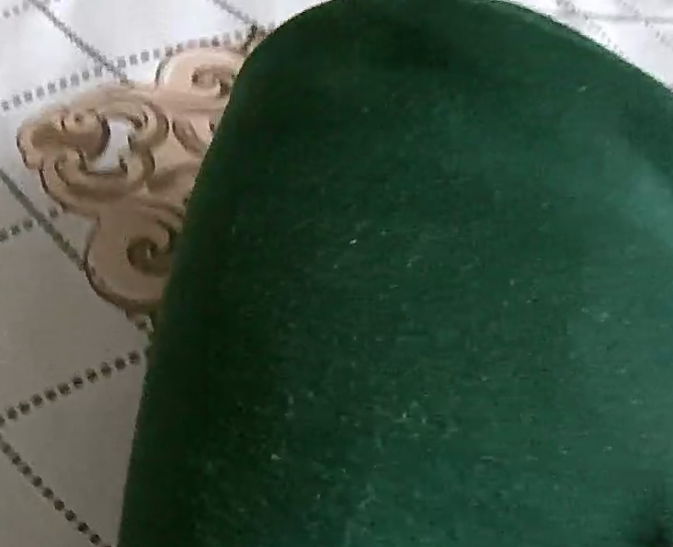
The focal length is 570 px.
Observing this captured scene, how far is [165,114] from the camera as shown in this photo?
187mm

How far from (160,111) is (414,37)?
0.109m

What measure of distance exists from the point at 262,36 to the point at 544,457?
186 millimetres

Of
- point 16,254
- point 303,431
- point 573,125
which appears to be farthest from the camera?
point 16,254

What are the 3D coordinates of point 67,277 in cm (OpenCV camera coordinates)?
(-8.3, -0.2, 16.0)

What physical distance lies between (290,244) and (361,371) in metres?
0.024

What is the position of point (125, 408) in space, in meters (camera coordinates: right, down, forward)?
(-0.062, 0.036, 0.150)

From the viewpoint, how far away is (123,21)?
19.8 cm

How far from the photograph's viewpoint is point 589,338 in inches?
3.79

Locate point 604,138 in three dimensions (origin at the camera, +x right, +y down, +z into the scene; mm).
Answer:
(58, -32, 113)

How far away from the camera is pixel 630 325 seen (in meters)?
0.099

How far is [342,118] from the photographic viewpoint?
10.2 centimetres

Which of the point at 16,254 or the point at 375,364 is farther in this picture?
the point at 16,254

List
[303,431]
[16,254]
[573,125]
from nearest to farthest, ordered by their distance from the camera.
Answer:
1. [303,431]
2. [573,125]
3. [16,254]

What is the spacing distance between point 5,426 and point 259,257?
10.7cm

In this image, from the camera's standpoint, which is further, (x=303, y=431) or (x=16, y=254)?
(x=16, y=254)

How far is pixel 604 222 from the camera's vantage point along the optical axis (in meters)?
0.105

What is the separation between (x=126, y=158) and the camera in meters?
0.178

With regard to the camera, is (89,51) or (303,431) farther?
(89,51)

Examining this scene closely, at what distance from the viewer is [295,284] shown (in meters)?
0.090

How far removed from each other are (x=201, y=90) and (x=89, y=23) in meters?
0.062

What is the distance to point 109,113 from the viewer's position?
0.597 feet
